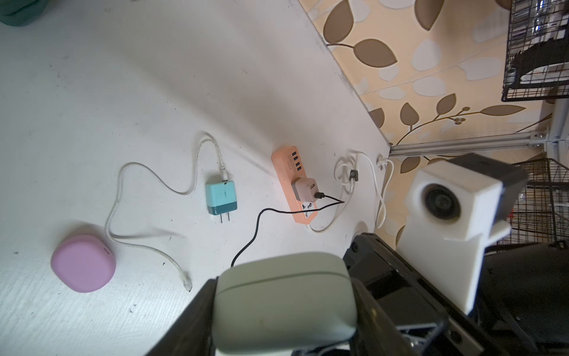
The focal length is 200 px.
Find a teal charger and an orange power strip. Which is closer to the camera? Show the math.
Teal charger: pixel (220, 192), depth: about 30.0 cm
Orange power strip: pixel (287, 162), depth: about 38.5 cm
Comparison: 30.0 < 38.5
Answer: teal charger
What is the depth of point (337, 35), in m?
0.50
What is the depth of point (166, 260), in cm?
27.6
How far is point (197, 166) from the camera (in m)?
0.30
